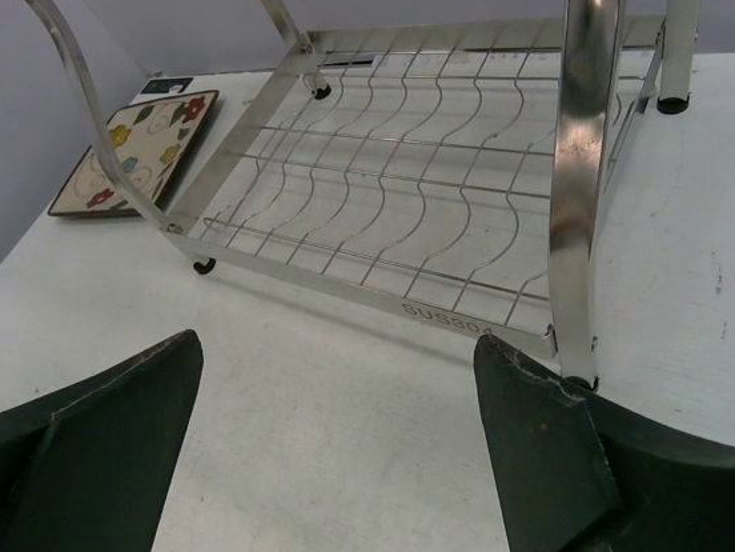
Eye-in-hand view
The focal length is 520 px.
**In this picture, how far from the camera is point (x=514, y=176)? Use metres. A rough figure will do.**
About 0.45 m

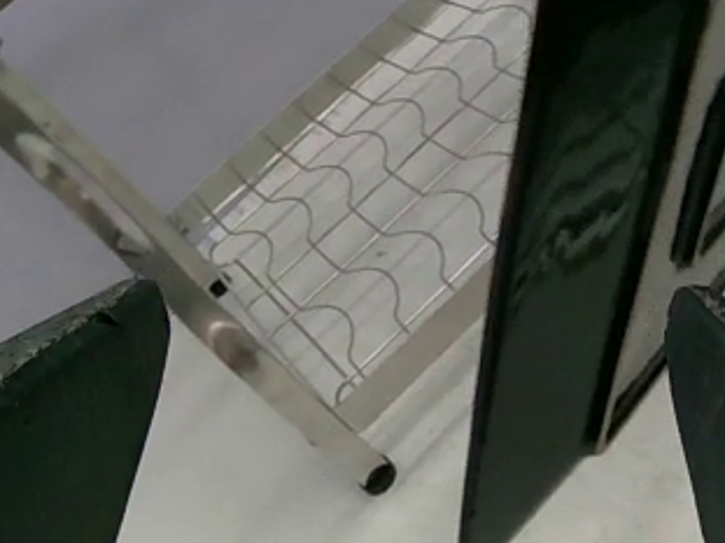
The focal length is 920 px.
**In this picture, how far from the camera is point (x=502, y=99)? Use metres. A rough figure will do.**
About 0.72 m

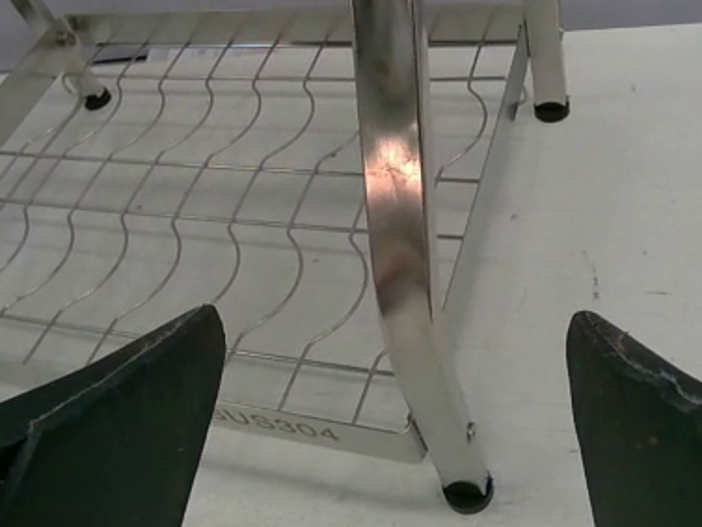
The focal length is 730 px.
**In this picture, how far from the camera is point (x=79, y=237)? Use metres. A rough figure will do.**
About 0.53 m

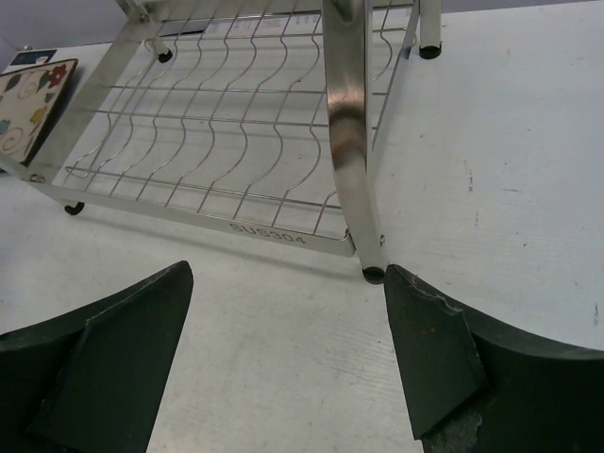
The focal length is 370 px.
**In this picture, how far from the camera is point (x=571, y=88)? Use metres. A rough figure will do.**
About 0.33 m

